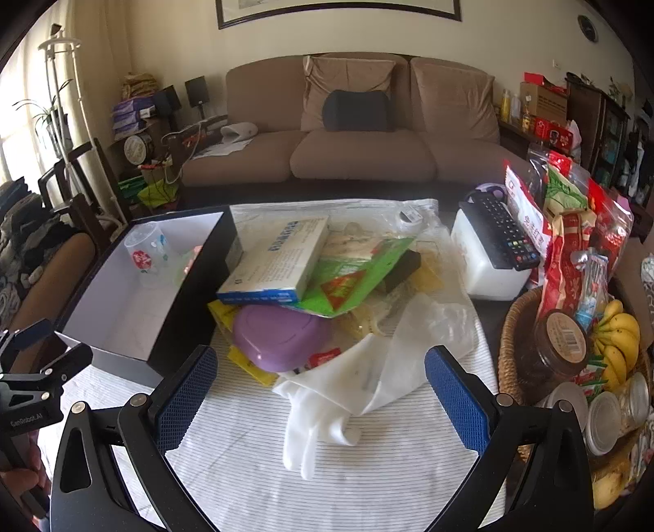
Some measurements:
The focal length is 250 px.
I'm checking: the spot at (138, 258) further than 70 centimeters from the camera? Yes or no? No.
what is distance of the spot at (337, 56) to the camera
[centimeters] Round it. 106 centimeters.
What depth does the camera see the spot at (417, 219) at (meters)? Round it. 0.49 meters.
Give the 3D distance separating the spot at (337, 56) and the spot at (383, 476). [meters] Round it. 1.70 meters.
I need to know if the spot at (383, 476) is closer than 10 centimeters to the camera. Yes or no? No.
